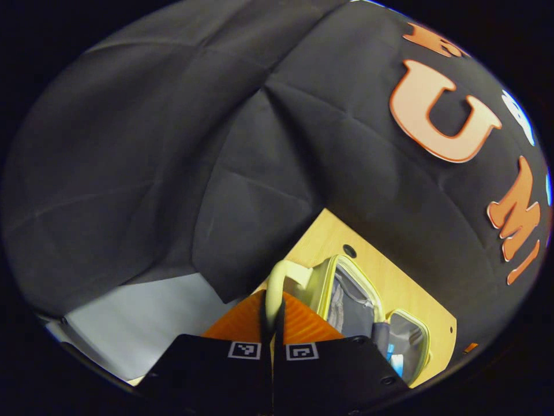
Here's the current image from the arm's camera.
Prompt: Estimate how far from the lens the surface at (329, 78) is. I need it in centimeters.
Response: I'd say 43.6 centimeters.

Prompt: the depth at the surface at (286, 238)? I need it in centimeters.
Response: About 76.1 centimeters.

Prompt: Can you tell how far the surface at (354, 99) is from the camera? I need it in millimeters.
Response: Around 439 millimeters.

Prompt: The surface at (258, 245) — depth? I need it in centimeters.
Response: The camera is 76.7 centimeters from the surface at (258, 245).

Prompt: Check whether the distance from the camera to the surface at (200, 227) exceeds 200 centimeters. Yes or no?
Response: No

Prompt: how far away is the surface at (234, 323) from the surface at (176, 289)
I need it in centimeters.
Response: Approximately 91.3 centimeters.

